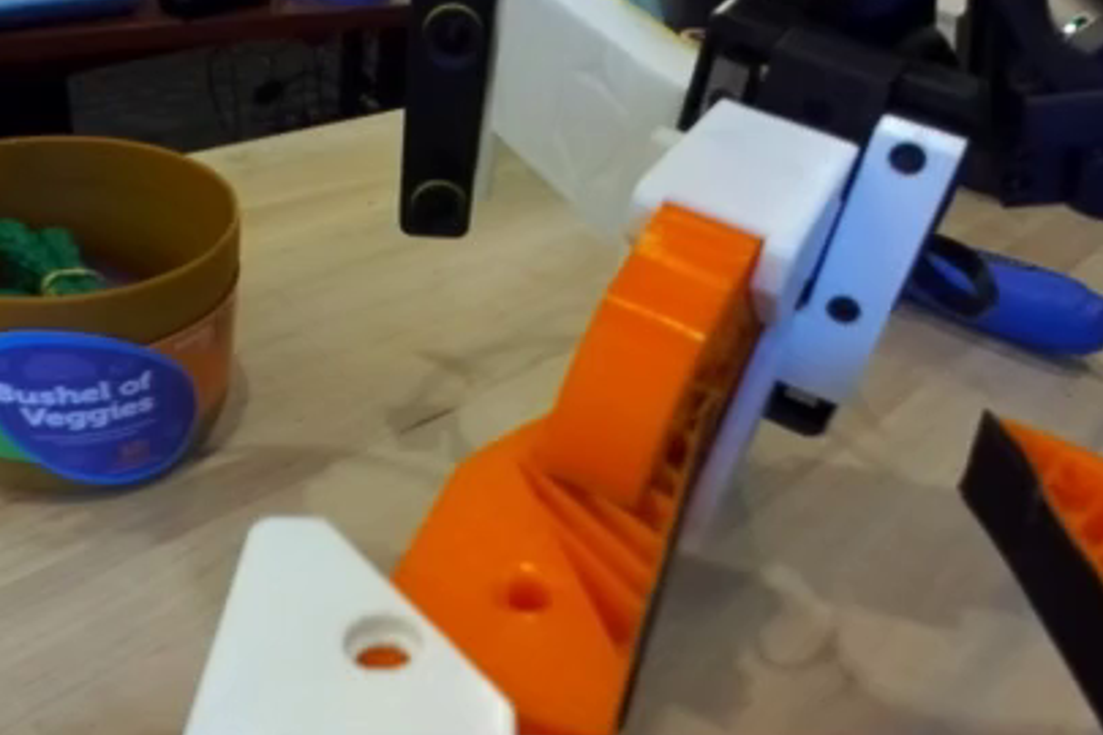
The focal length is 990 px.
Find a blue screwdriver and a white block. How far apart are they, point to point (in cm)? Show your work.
Blue screwdriver: at (1025, 303), depth ≈ 56.0 cm
White block: at (314, 687), depth ≈ 11.0 cm
Offset in the image plane ≈ 32.3 cm
Depth offset = 56.0 − 11.0 = 45.0 cm
Straight-line distance = √(offset in the image plane² + depth offset²) = √(32.3² + 45.0²) = 55.4 cm
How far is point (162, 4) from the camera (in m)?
1.17
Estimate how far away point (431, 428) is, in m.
0.45
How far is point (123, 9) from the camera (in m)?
1.15
